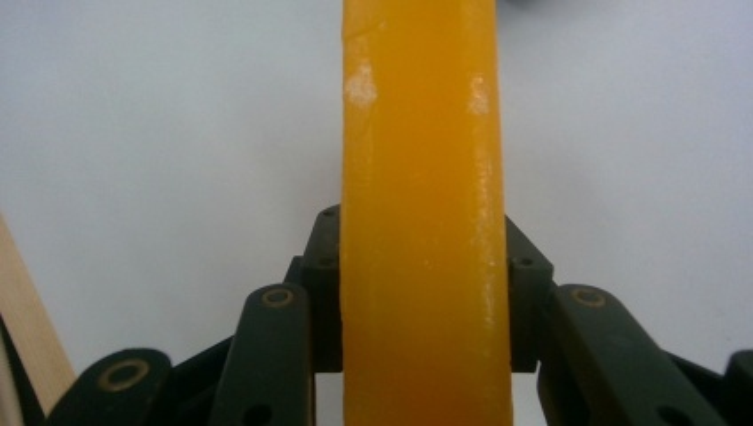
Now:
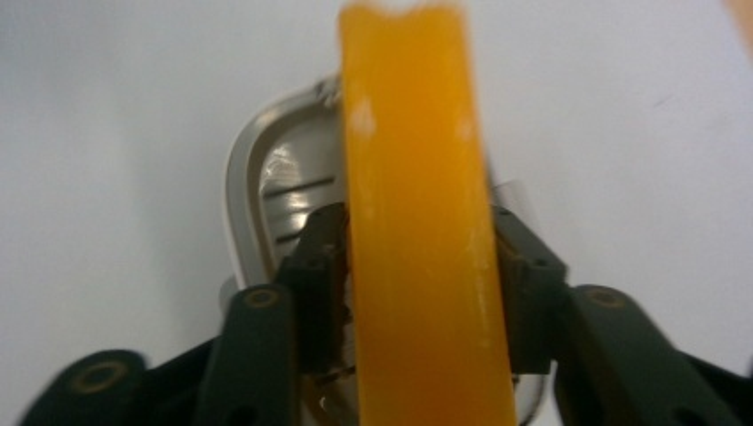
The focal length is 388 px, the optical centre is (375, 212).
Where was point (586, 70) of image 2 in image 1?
out of view
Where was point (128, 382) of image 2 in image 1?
on the gripper
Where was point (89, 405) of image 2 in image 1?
on the gripper
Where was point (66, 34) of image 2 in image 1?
out of view
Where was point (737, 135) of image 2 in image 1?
out of view
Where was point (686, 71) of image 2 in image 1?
out of view
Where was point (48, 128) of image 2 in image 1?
out of view
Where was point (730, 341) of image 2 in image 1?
out of view
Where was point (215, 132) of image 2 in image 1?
out of view
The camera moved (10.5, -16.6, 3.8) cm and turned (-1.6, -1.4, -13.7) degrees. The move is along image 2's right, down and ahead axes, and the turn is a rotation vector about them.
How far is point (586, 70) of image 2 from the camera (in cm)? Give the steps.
Match in image 1: out of view, so can't triangulate
Depth by eye ~ 18.6 cm
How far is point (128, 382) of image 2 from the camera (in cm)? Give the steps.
Match in image 1: it moves with the camera, so can't triangulate
Depth by eye ~ 5.3 cm
